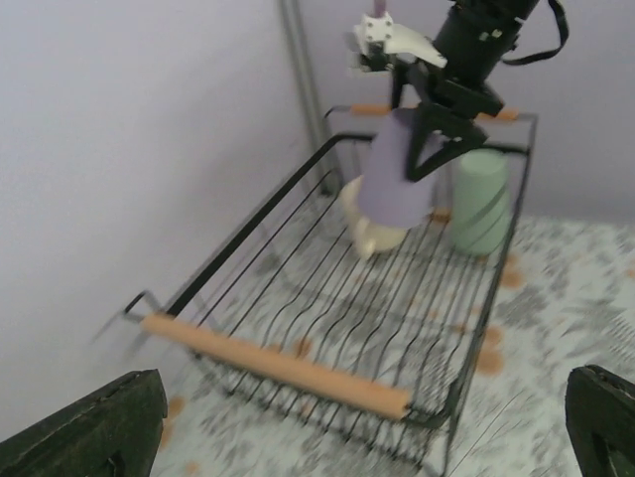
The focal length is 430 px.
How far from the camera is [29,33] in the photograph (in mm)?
387

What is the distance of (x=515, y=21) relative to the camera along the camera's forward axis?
31.5 centimetres

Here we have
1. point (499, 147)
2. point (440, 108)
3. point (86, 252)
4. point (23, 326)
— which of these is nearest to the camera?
point (440, 108)

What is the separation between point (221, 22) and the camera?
0.583m

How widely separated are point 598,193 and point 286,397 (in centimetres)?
58.5

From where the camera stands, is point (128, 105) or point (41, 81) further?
point (128, 105)

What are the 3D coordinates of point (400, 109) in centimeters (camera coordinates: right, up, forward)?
(8.1, 12.5, 41.2)

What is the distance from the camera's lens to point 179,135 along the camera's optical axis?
1.793 feet

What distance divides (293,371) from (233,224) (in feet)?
1.231

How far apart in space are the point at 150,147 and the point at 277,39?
1.021 feet

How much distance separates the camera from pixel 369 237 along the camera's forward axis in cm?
64.2

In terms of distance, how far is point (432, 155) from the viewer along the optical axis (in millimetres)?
387

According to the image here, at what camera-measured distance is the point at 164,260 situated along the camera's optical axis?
0.552 meters

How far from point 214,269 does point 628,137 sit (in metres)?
0.618

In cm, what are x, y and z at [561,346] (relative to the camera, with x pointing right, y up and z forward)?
(29.8, -13.2, 50.0)

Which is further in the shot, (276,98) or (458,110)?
(276,98)

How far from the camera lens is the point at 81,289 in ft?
1.514
